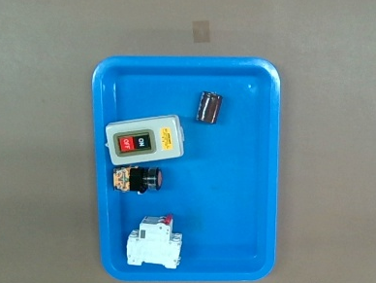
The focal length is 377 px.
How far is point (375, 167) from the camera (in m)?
0.579
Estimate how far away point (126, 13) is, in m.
0.532
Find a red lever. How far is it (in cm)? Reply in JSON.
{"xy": [169, 220], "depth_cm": 57.0}
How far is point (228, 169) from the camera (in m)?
0.576
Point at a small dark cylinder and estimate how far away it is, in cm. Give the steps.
Pixel: (210, 107)
Edges: (205, 122), (213, 92)
Span in pixels = √((213 - 205)² + (122 - 92)²) = 31 px
Physical span ≈ 4.4 cm
Distance = focal length × physical span / span in pixels = 377 × 4.4 / 31 = 53.5 cm
